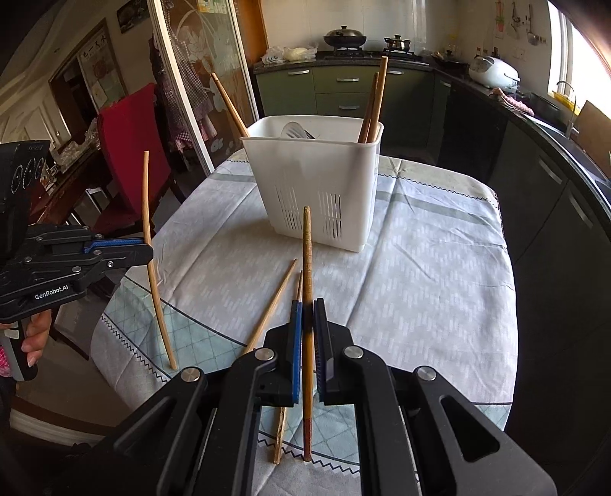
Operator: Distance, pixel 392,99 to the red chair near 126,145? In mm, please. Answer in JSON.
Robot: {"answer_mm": 1646}
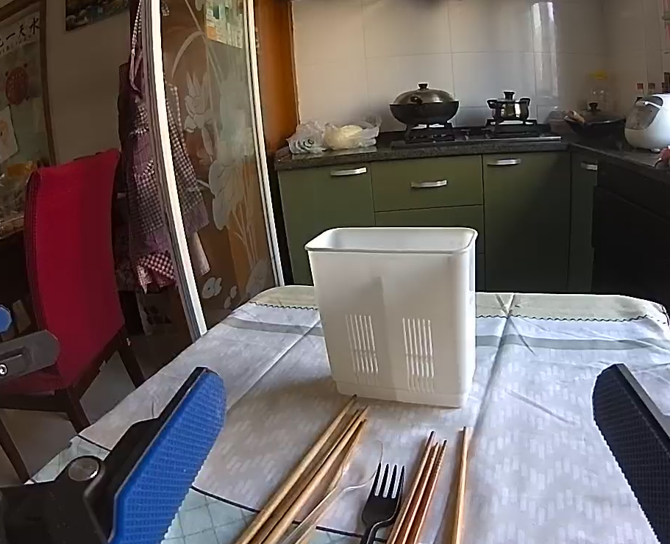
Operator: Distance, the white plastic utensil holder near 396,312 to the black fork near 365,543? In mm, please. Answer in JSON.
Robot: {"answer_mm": 190}
